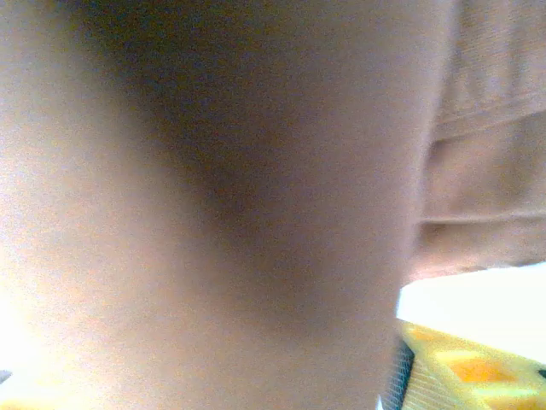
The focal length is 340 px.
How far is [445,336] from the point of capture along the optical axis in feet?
0.254

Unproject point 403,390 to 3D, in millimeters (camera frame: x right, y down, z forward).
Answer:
(29, 41, 75)

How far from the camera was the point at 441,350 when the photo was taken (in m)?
0.071

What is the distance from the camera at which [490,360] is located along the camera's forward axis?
0.226 ft

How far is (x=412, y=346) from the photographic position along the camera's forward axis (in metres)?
0.074

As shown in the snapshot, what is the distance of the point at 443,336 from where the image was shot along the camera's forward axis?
0.252 feet

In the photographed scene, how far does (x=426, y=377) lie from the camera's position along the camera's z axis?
0.065 meters

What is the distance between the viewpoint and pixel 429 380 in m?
0.063

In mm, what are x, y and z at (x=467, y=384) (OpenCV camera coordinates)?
(36, 32, 61)

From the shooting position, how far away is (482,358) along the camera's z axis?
0.230 feet

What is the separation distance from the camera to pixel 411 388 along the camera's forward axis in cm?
7.1
